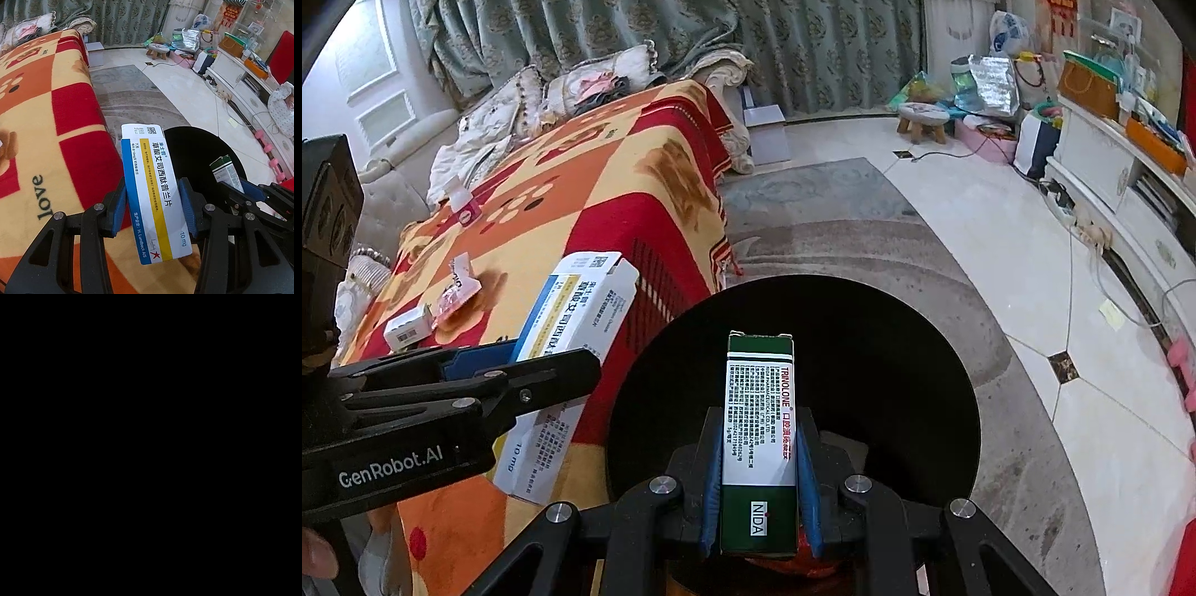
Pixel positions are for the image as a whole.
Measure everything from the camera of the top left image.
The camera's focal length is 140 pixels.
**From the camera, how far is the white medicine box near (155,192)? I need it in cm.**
Depth: 10.2 centimeters.

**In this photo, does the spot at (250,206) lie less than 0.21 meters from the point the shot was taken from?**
yes

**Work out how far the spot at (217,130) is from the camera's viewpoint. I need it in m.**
The camera is 0.976 meters from the spot at (217,130).

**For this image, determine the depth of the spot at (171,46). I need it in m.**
Somewhere near 1.487 meters.

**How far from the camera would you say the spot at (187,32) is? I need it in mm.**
1273 millimeters or so.

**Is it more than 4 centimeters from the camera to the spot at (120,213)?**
yes

